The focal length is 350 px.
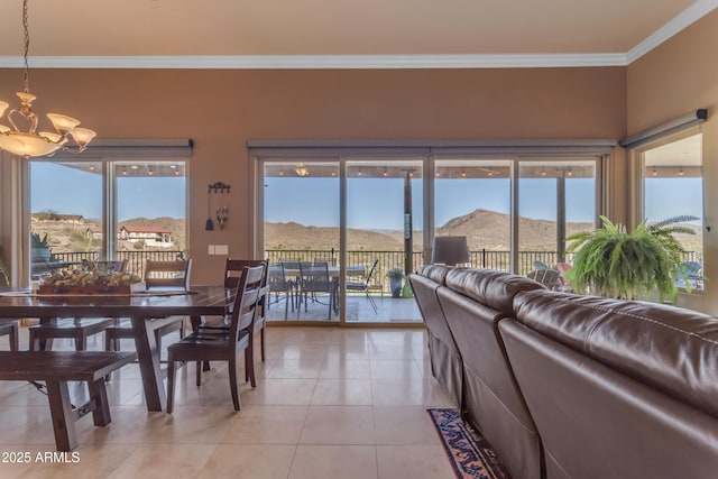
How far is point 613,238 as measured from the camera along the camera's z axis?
127 inches

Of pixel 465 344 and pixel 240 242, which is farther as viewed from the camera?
pixel 240 242

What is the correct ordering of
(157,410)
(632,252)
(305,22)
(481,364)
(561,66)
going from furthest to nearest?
(561,66)
(305,22)
(632,252)
(157,410)
(481,364)

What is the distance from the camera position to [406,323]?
4.70 meters

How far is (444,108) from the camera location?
461 centimetres

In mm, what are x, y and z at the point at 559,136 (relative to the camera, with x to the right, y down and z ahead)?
(2634, -1358, 4559)

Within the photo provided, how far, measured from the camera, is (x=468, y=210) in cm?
480

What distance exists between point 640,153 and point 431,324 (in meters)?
3.94

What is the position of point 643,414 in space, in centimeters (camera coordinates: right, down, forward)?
(58, 36, 70)

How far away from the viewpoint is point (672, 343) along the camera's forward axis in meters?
0.72

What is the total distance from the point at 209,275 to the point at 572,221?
4.98 meters

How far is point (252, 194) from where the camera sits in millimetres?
4703

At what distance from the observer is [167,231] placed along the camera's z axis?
189 inches

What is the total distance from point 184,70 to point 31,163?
8.00 ft

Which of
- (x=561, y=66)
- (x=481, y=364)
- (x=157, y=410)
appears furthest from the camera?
(x=561, y=66)

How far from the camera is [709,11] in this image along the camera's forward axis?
3.49m

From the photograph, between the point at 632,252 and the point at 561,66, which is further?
the point at 561,66

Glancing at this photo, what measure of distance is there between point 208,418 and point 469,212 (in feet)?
12.8

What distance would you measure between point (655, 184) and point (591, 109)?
123 centimetres

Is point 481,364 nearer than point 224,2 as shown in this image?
Yes

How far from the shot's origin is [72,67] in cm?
462

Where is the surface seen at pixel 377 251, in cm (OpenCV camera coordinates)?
(26, 17, 489)

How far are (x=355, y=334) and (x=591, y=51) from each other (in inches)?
185
